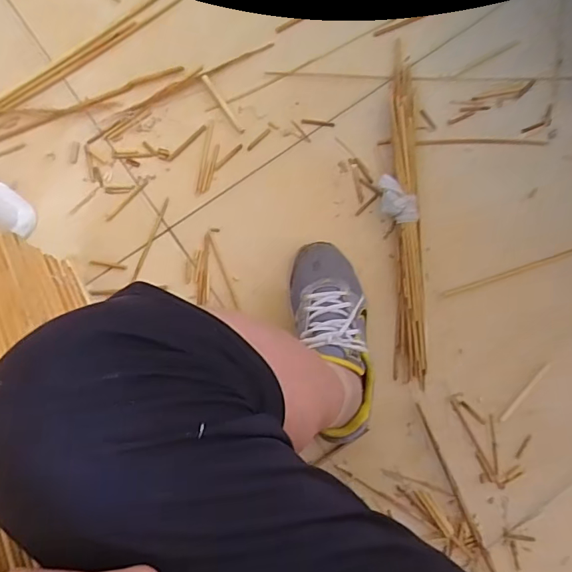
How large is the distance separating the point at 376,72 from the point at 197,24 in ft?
0.81

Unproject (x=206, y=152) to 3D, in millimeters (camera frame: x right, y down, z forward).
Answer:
(-105, -177, 640)

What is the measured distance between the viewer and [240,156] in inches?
25.31

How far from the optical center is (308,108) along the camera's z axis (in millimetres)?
648

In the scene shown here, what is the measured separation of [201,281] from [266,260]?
8.9 centimetres

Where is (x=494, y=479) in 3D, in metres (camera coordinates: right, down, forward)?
(0.283, 0.263, 0.655)

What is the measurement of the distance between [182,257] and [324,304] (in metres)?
0.20

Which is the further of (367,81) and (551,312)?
(551,312)

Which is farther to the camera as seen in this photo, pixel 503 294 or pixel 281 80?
pixel 503 294

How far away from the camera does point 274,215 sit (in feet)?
2.10

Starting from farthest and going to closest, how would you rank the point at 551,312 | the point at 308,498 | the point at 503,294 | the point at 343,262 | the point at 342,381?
the point at 503,294 → the point at 551,312 → the point at 343,262 → the point at 342,381 → the point at 308,498

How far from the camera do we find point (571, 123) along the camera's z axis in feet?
2.16

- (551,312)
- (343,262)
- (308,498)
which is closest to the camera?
(308,498)

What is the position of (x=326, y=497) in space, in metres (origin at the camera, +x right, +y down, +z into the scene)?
(0.023, 0.123, 0.280)

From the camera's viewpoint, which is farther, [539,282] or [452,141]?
[539,282]

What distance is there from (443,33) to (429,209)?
23.9 cm

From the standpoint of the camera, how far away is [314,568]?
0.824 feet

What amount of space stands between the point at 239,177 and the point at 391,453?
1.385ft

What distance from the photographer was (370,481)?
2.112 feet

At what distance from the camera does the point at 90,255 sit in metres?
0.63

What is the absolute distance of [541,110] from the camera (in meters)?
0.66

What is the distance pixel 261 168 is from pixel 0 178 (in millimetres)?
337

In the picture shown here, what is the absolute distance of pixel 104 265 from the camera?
63.0 centimetres
